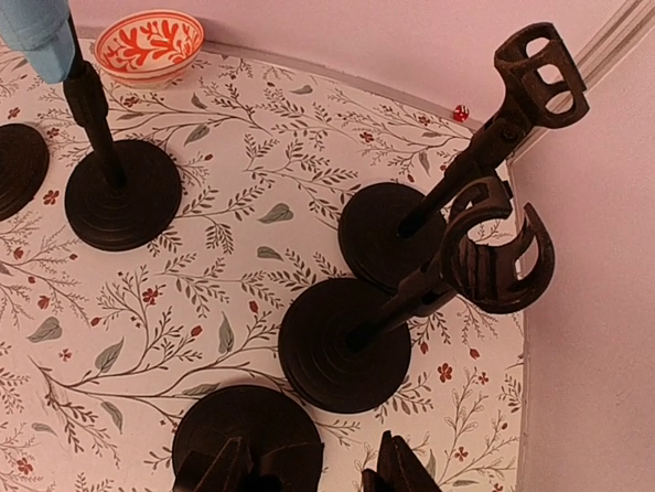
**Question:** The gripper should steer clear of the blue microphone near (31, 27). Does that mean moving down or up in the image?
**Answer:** down

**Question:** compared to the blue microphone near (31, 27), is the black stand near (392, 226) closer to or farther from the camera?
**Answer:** farther

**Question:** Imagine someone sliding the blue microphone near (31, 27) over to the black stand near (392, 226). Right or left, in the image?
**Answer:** right

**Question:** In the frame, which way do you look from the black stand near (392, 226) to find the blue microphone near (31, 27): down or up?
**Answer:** up

